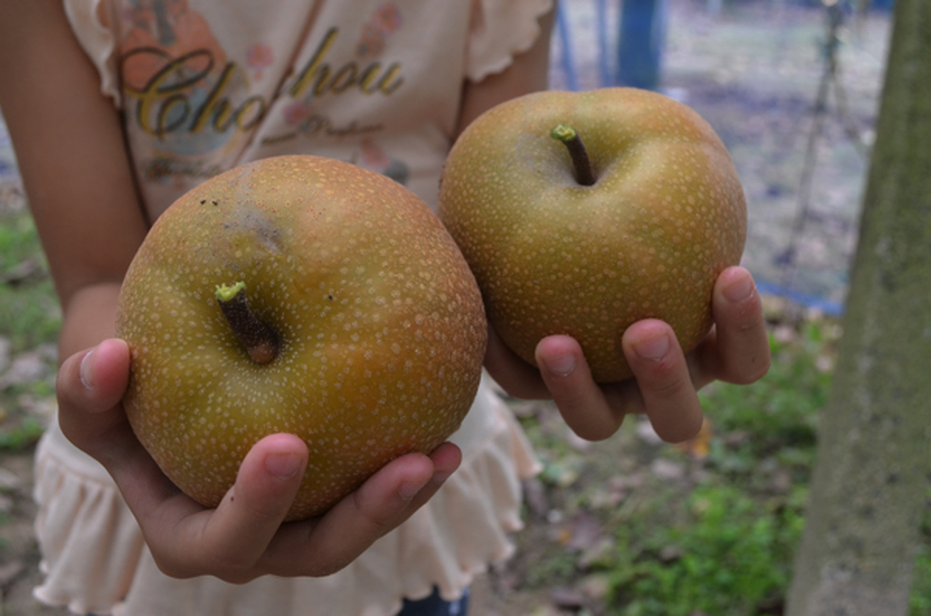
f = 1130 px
- Q: distance between the pear held in left hand at (595, 219) and the spot at (368, 59)? Use cm. A rough figure will do. Leave out the unit.
= 19
- Now find how far the spot at (186, 233) is from the spot at (231, 269). Use cm. A rough figure will do. Leave out the unit.
= 2
- Distance from camera: which is greater, the spot at (368, 59) or the spot at (73, 390)?
= spot at (368, 59)
- Estimate depth: the pear held in left hand. Use cm. A rough figure will do. Leave out the unit.
= 43
- How far away from the viewer does the spot at (186, 233) sit? Use cm. A rough figure will do. Leave out the unit.
= 40
